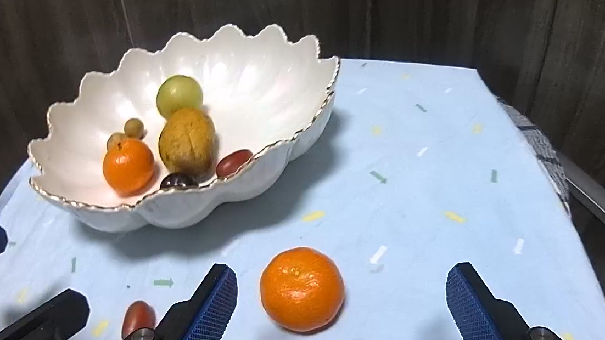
> In this photo, which edge of the red oval fruit seen at (139, 315) faces toward the orange seen at (301, 284): right or left?
Right.
> If a robot used the orange seen at (301, 284)'s position as its estimate of where the red oval fruit seen at (139, 315) is, which way would that estimate be off in the image, right or left?
Right.
